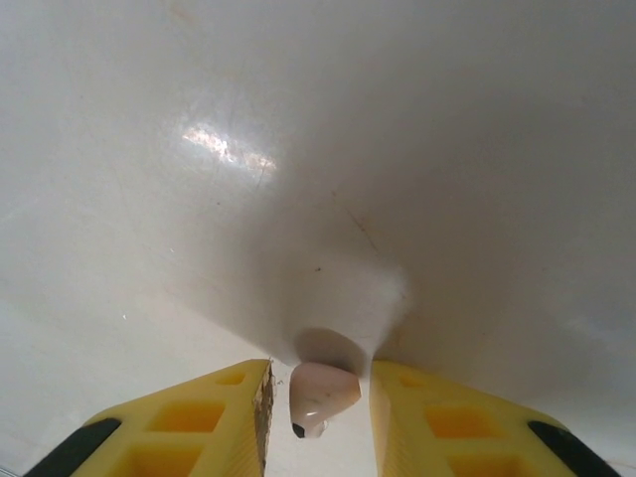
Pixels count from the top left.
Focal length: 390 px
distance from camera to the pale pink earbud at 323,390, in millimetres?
87

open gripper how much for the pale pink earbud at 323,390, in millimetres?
16

